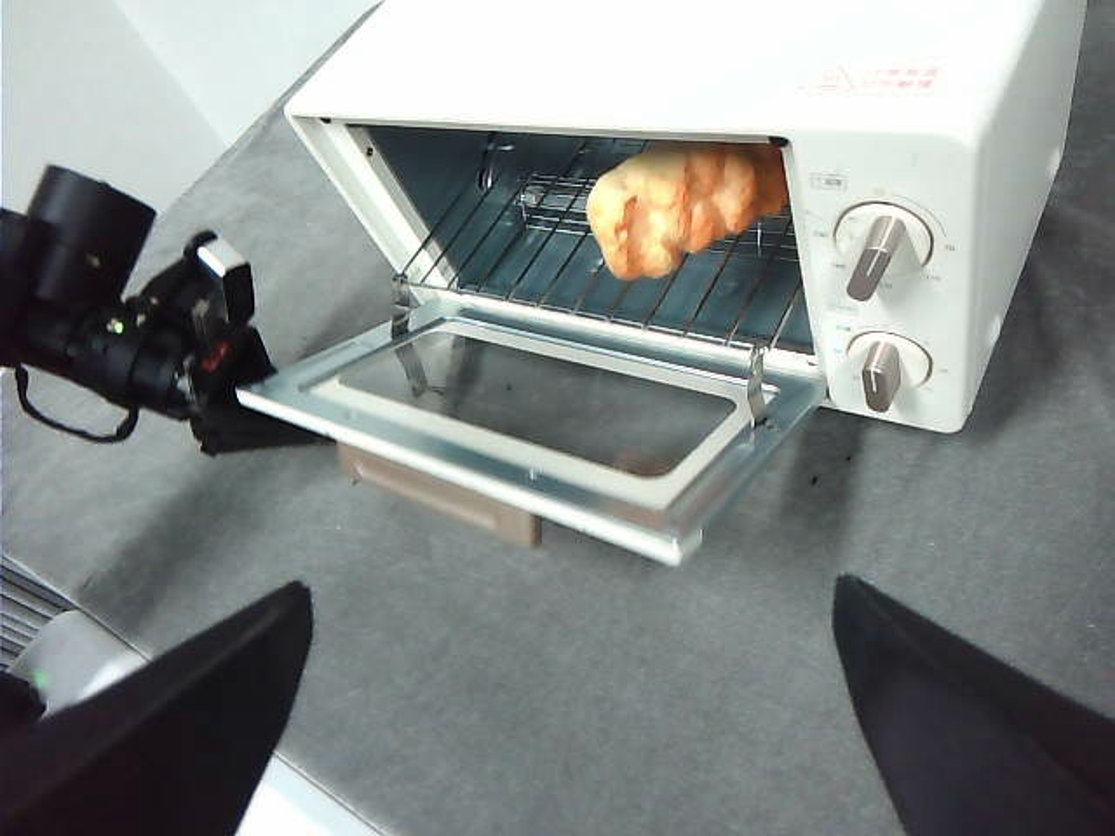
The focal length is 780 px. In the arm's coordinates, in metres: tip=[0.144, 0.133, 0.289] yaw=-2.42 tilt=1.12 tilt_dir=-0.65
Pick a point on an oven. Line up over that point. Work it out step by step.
Oven: at (697, 53)
Where the gripper would land: below the picture
Gap right in the picture ≈ 0.034 m
Gap up in the picture ≈ 0.273 m
Picture right, in the arm's axes = (cos(yaw), sin(yaw)) = (cos(-2.42), sin(-2.42)) = (-0.751, -0.661)
Picture up, in the arm's axes = (-sin(yaw), cos(yaw)) = (0.661, -0.751)
Move = gap right * picture right + gap up * picture up = 0.034 * (-0.751, -0.661) + 0.273 * (0.661, -0.751) = (0.155, -0.227) m
Goal = tip + move = (0.144, 0.133) + (0.155, -0.227) = (0.299, -0.094) m
Length of the move = sqrt(0.155^2 + (-0.227)^2) = 0.275 m
Lined up to begin with (within 0.02 m)? 0.275 >= 0.02, so no
